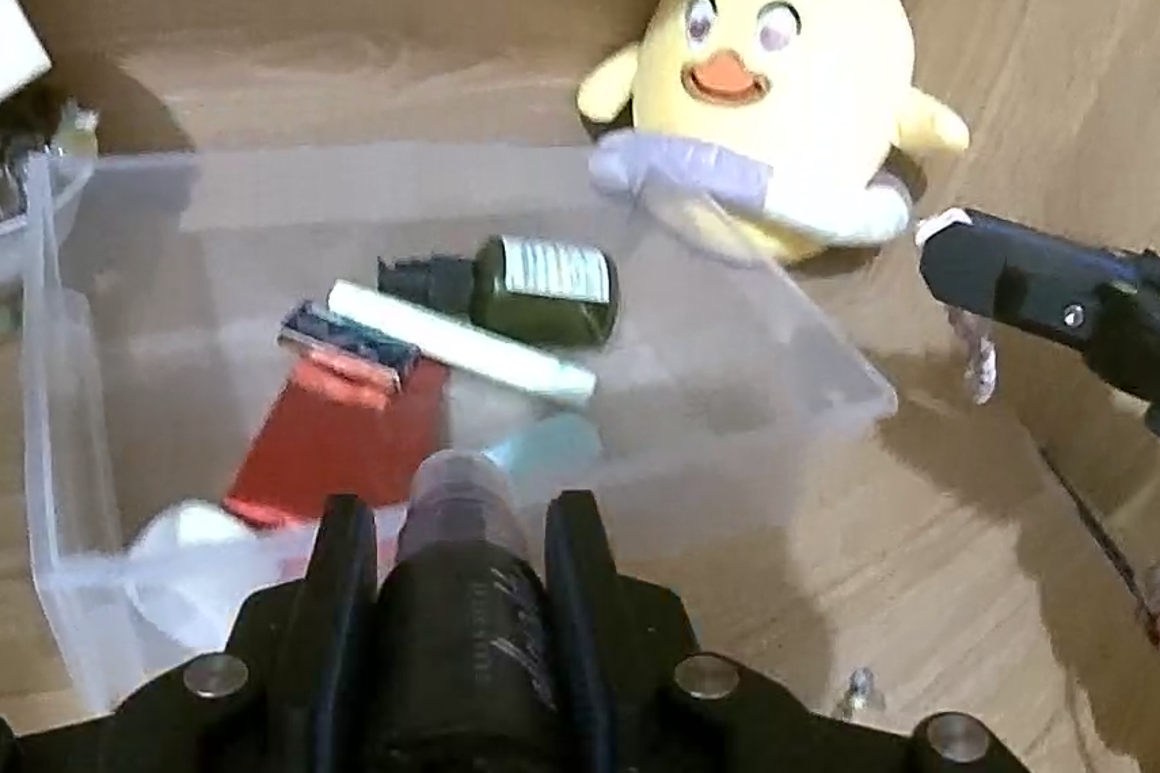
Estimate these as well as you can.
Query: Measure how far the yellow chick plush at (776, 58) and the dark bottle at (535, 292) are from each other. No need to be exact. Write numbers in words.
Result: Seventeen centimetres.
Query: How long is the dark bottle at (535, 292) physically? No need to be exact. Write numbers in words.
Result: Nine centimetres.
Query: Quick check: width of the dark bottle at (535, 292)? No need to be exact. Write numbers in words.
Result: Four centimetres.
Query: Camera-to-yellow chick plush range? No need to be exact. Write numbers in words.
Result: Thirty-six centimetres.
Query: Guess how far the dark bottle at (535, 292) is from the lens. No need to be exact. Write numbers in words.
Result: Thirty-two centimetres.
